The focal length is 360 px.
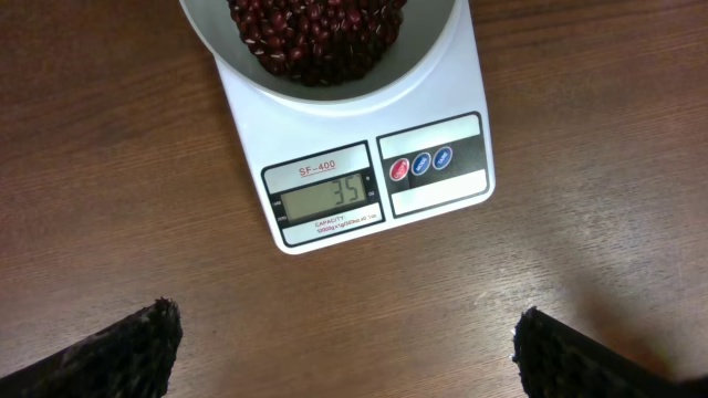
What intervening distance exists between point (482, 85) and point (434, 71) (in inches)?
1.31

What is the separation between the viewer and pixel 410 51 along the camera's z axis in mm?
172

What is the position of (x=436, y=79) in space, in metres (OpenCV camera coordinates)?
(0.050, -0.073, 0.218)

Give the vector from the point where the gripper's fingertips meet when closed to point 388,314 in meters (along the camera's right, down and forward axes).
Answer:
(0.027, 0.052, 0.173)

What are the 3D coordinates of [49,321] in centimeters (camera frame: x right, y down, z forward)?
(-20.9, 8.3, 24.3)

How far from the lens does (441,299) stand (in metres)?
0.27

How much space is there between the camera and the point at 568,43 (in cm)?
24.6

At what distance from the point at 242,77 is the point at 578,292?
289 mm

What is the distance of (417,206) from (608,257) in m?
0.17

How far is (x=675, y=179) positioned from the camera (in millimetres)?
274

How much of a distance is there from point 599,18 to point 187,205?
12.16 inches

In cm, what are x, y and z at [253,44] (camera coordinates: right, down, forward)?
(-5.1, -7.8, 18.1)

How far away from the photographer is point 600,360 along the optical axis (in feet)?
0.23

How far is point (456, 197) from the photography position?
0.790ft

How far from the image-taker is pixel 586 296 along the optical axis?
0.28 metres

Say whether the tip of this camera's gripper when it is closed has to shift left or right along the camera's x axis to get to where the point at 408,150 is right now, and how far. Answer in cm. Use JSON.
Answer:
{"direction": "right", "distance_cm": 3.5}

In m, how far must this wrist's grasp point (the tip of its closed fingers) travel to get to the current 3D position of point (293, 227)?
0.14

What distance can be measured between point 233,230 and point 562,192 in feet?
0.79

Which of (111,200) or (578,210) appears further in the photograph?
(578,210)

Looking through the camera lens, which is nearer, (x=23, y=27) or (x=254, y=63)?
(x=254, y=63)

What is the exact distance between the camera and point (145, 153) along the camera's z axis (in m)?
0.23

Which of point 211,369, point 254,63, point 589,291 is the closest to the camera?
point 254,63

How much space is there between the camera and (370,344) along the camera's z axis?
0.27m

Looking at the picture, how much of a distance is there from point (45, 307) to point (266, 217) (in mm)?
161

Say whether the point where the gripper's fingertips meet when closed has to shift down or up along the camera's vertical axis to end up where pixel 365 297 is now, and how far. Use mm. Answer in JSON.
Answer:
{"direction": "down", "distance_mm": 39}

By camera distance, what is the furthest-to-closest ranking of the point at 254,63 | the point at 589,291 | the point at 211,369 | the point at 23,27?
the point at 589,291 > the point at 211,369 > the point at 23,27 > the point at 254,63

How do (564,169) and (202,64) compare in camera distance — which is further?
(564,169)
